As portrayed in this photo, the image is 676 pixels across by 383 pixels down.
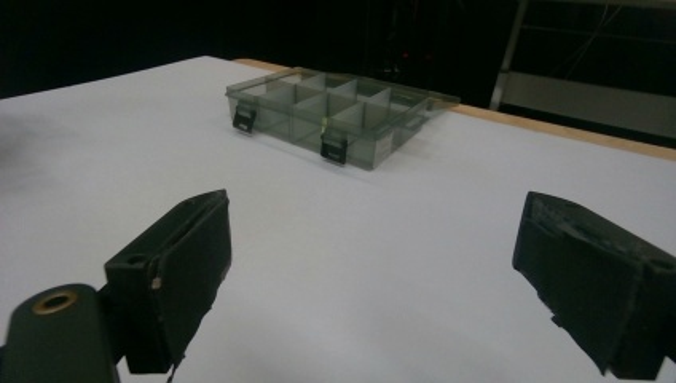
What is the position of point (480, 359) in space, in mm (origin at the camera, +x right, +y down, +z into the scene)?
(73, 86, 176)

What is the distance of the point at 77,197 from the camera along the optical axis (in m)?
0.283

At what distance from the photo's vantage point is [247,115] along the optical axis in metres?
0.374

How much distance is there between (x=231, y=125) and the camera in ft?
1.340

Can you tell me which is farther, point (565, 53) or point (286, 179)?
point (565, 53)

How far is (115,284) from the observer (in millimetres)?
60

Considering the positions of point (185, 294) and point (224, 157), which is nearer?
point (185, 294)

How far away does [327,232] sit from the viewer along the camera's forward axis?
256 millimetres

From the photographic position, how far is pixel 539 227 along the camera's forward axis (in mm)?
84

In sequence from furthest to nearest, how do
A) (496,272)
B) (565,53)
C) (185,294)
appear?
(565,53)
(496,272)
(185,294)

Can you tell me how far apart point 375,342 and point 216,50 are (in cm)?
105.5

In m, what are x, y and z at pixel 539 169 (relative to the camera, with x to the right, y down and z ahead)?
(0.198, -0.021, 0.337)

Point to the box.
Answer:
(335, 115)

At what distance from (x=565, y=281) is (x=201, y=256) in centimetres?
8.1

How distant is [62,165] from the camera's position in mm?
325

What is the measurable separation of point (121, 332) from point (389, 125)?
28.8 cm

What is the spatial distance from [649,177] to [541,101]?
4.524 feet

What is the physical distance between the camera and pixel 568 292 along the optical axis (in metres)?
0.076
